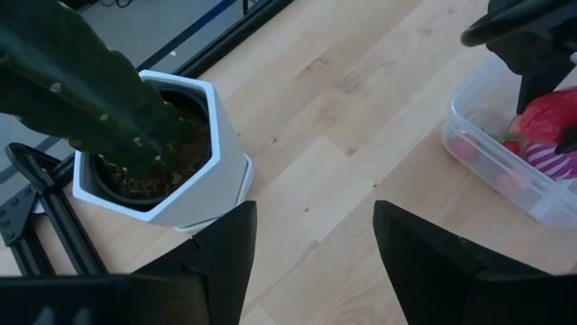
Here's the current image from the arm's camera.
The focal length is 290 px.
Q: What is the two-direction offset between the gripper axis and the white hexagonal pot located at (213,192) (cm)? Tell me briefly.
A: It's 8.2 cm left and 6.0 cm down.
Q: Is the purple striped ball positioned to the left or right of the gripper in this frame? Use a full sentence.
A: Relative to the gripper, the purple striped ball is on the right.
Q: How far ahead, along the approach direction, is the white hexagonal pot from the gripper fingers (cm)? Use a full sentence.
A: The approach-axis offset between the TCP and the white hexagonal pot is 14.7 cm.
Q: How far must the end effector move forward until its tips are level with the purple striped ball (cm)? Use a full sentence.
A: Only counting the approach direction, the purple striped ball is forward of the fingertip plane by 17.5 cm.
